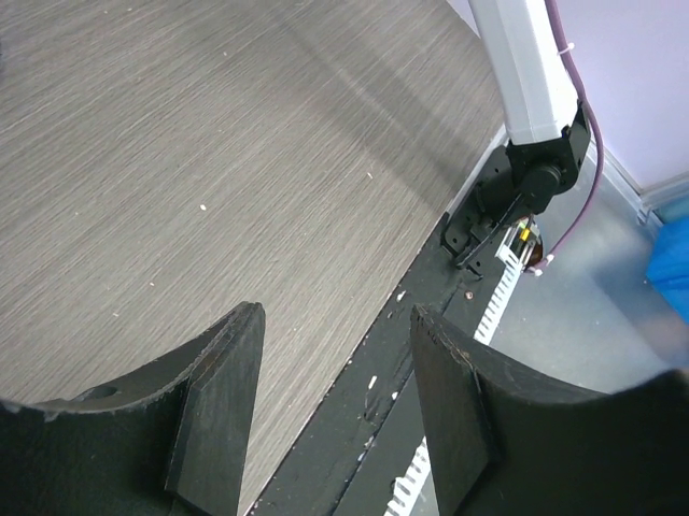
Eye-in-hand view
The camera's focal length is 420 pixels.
- sensor-to-pixel column 287, row 33 distance: 19 inches
- distance from pixel column 287, row 33 to pixel column 378, row 372: 15 inches
- lens-to-pixel column 621, row 266 distance: 25 inches
- pixel column 565, row 390 depth value: 3 inches
